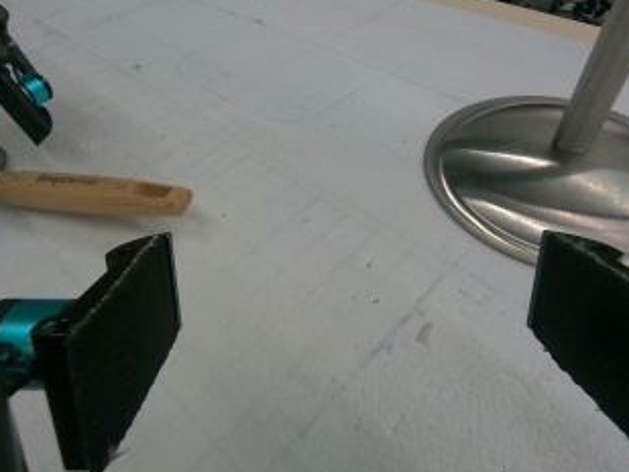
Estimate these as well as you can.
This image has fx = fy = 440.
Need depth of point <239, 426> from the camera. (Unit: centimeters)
16.3 cm
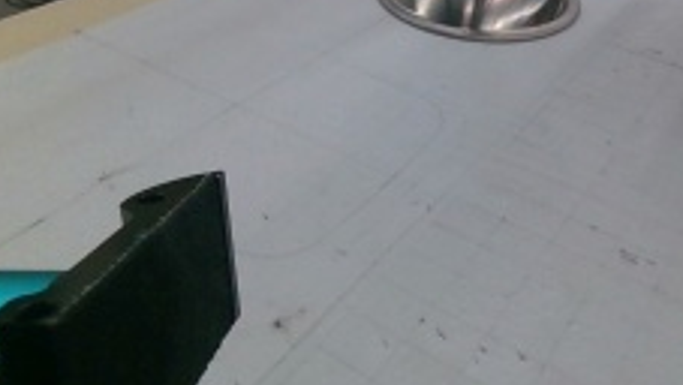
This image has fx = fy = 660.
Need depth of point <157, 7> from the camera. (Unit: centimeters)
44.9 cm
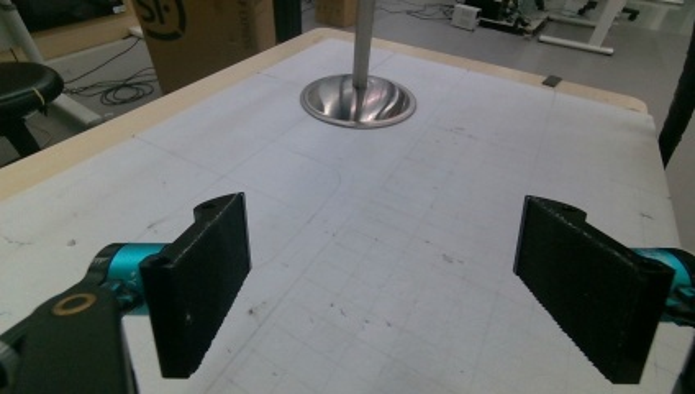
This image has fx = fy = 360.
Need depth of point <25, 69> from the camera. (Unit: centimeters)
96.1 cm
